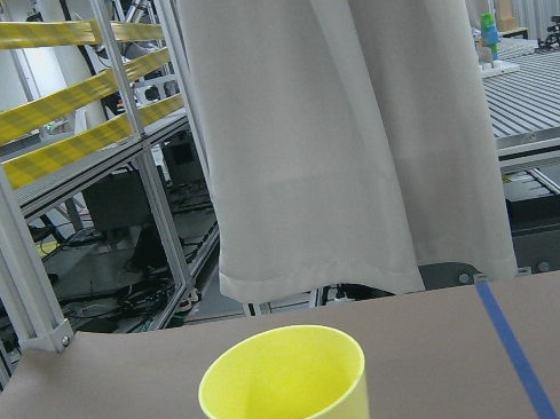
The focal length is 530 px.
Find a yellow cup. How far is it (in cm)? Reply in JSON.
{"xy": [284, 396], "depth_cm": 28.2}
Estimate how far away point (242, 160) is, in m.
1.01
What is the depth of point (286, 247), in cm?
106.6
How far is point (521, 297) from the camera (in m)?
0.43
